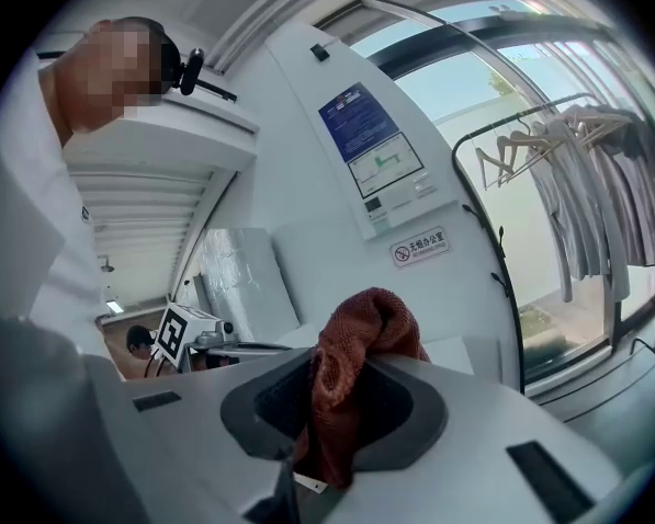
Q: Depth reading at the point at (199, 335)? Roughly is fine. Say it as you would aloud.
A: Seventeen centimetres.
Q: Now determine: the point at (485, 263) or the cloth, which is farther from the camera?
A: The point at (485, 263).
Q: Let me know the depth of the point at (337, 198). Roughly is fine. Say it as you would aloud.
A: Eighty-three centimetres.
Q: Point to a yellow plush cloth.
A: No yellow plush cloth in this image.
